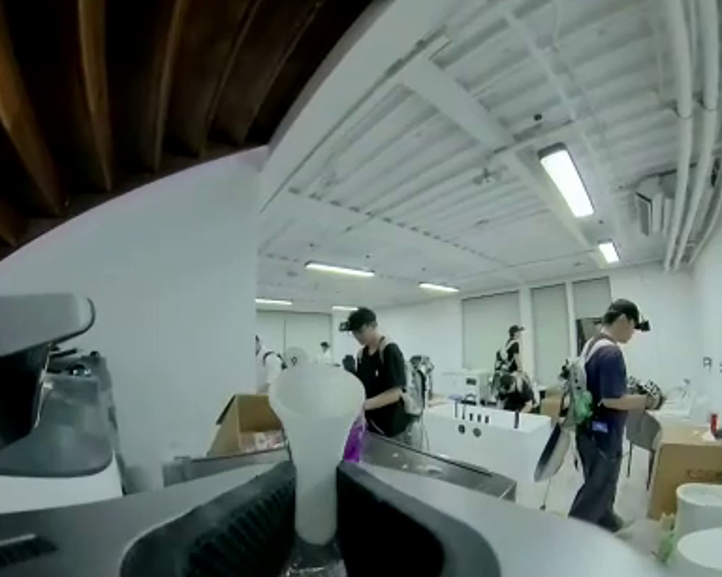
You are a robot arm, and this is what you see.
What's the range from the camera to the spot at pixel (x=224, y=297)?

1.60m

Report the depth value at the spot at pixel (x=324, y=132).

1.59m

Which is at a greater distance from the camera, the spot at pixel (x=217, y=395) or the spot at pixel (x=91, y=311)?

The spot at pixel (x=217, y=395)

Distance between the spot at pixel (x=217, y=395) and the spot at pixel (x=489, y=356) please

4.83m

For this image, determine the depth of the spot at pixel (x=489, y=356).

5.00m

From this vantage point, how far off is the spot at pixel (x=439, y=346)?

5.26m

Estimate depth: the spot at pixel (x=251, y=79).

1.17m

